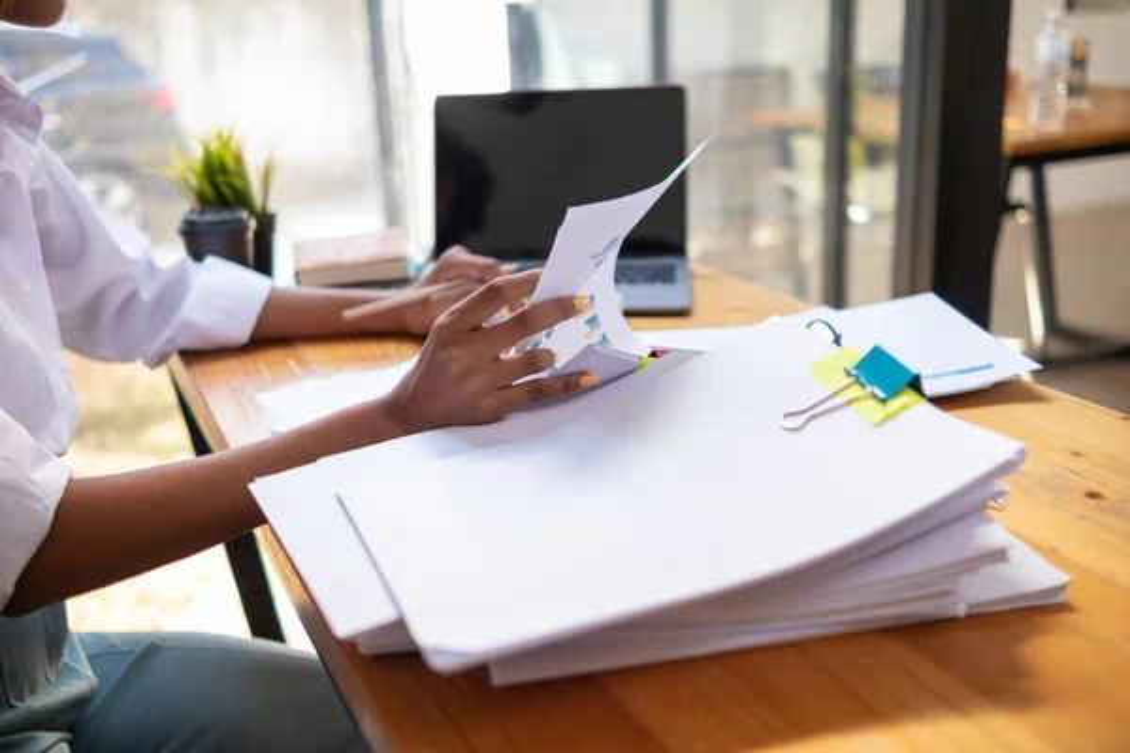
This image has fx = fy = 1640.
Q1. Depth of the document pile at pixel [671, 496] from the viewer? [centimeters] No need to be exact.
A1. About 86cm.

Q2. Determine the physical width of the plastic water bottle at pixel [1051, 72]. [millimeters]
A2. The plastic water bottle at pixel [1051, 72]: about 55mm.

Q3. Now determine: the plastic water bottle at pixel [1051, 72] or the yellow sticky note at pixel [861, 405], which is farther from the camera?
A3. The plastic water bottle is further away.

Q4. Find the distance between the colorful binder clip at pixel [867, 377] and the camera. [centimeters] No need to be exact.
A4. 93cm from the camera.

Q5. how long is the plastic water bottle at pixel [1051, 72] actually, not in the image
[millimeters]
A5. around 209mm

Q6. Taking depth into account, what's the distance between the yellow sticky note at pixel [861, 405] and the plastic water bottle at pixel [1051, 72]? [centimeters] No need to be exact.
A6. approx 213cm

